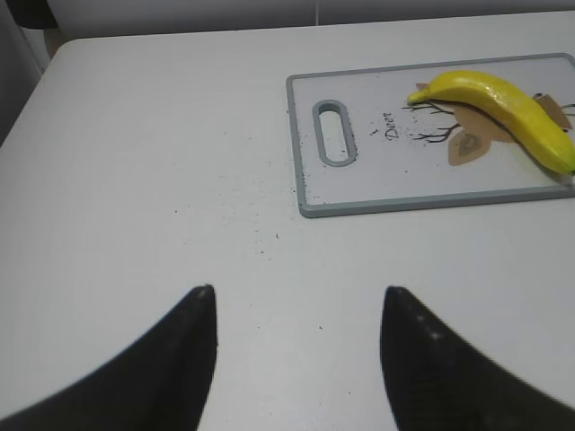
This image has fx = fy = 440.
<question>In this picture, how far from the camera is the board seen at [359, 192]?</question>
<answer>42.9 cm.</answer>
